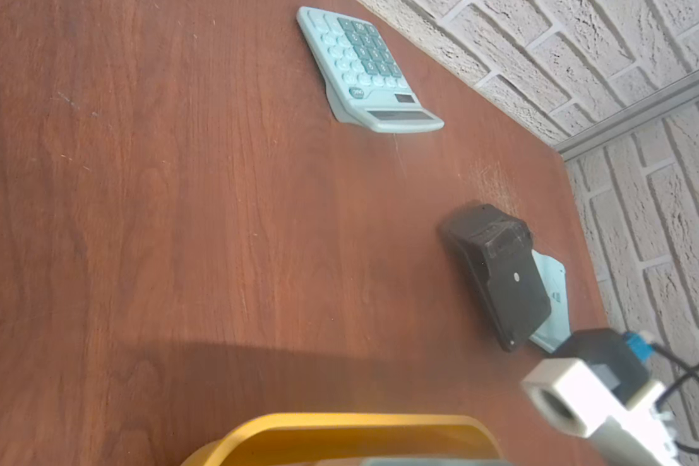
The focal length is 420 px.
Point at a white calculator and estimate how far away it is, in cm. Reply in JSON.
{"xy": [370, 98], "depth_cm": 40.4}
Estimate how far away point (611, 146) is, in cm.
77.9
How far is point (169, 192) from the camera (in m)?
0.27
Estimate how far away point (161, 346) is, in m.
0.24
